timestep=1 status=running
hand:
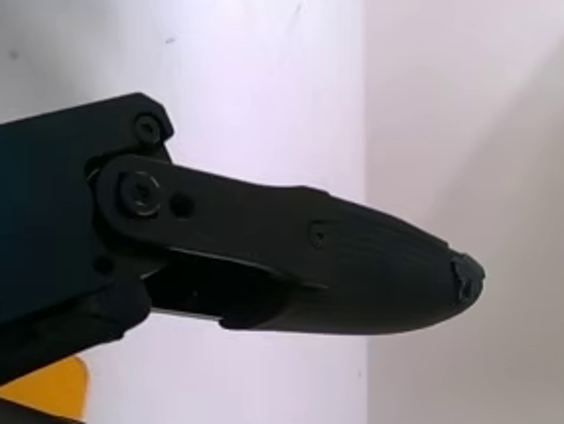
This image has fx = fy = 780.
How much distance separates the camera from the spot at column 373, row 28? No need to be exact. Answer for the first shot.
894 mm.
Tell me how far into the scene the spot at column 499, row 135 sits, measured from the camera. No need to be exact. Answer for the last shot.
828 mm.
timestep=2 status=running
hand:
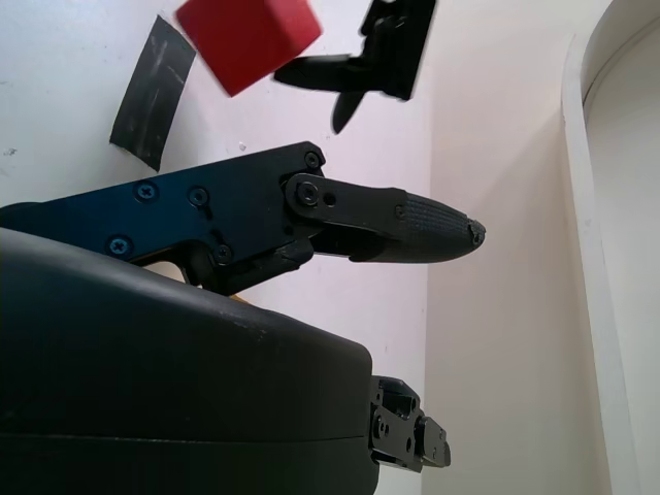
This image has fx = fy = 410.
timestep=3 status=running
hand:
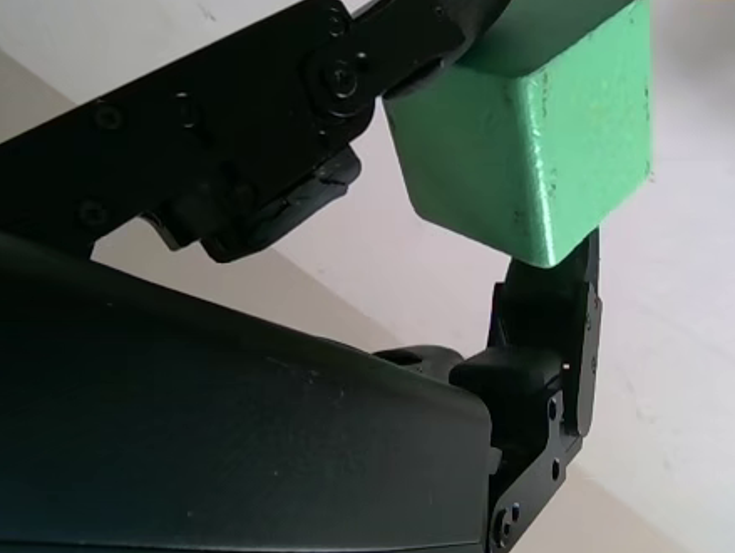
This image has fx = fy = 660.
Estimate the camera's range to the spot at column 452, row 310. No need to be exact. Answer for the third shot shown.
576 mm.
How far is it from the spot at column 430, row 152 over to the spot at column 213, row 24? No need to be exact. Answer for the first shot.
412 mm.
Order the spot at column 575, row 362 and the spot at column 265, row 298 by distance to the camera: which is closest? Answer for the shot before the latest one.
The spot at column 265, row 298.
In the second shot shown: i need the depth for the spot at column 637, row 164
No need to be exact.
796 mm.
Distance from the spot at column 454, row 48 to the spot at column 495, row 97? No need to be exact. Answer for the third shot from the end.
73 mm.
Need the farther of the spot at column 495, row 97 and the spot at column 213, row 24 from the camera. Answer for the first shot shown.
The spot at column 495, row 97.
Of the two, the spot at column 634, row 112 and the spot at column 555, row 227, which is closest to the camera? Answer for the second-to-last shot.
The spot at column 555, row 227.
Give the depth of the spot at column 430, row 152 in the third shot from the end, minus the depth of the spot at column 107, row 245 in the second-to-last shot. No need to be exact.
756 mm.
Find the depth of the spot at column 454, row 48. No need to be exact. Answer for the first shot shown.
875 mm.
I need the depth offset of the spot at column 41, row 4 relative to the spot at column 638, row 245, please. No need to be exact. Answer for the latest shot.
125 mm.
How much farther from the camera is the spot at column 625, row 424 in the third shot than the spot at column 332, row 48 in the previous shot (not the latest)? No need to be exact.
159 mm.
